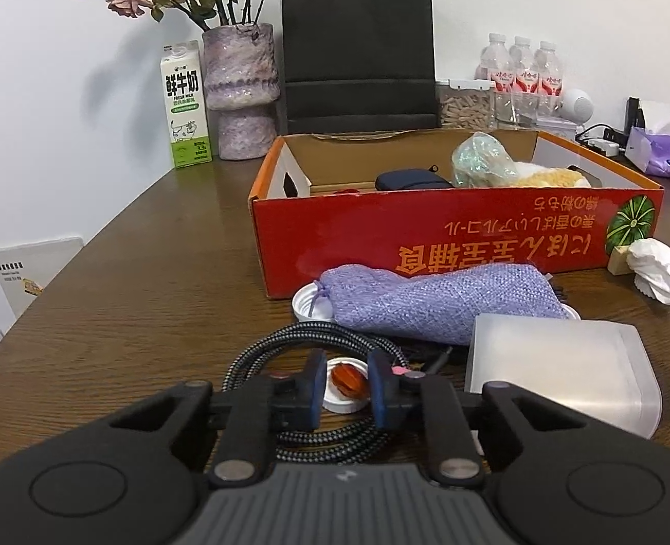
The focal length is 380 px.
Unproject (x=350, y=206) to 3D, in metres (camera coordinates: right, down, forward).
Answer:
(0.009, -0.039, 0.223)

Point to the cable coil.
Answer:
(300, 339)

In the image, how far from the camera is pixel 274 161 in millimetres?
322

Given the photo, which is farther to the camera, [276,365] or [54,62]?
[54,62]

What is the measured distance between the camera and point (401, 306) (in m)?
0.186

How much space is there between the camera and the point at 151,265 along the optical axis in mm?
321

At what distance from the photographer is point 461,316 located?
6.96 inches

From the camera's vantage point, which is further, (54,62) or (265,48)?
(54,62)

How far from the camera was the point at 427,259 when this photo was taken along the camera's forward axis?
0.808 ft

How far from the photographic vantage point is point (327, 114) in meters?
0.612

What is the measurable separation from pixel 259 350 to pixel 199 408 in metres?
0.113

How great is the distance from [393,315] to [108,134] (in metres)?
0.815

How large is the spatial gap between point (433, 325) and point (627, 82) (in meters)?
0.950

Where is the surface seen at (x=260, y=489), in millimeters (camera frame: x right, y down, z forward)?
(-12, 35, 55)

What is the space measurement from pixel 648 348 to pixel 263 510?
0.247 metres

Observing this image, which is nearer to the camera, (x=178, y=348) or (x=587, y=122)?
(x=178, y=348)

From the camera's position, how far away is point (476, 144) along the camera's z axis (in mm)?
322

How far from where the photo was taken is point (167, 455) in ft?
0.199
